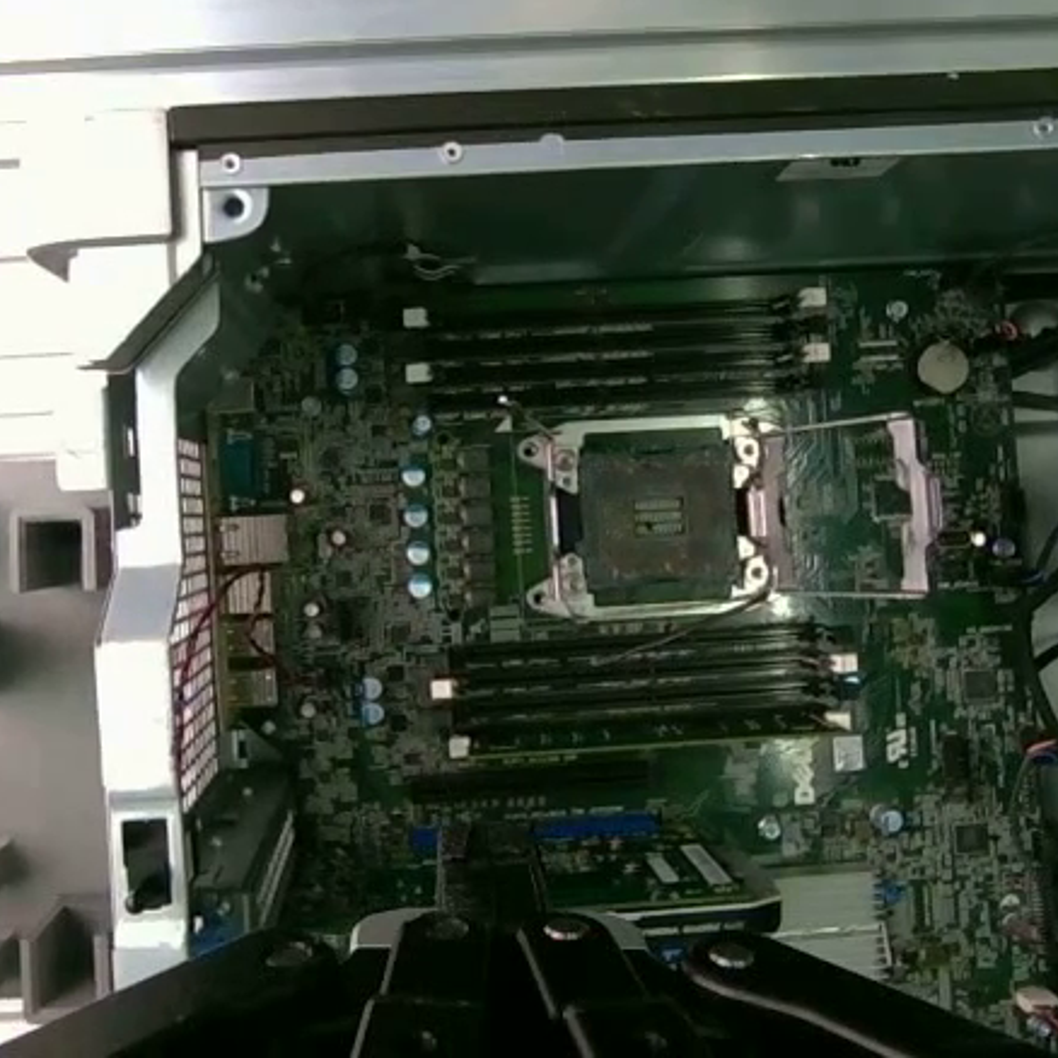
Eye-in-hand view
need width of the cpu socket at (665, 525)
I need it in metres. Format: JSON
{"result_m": 0.084}

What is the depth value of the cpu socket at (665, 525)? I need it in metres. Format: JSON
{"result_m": 0.363}

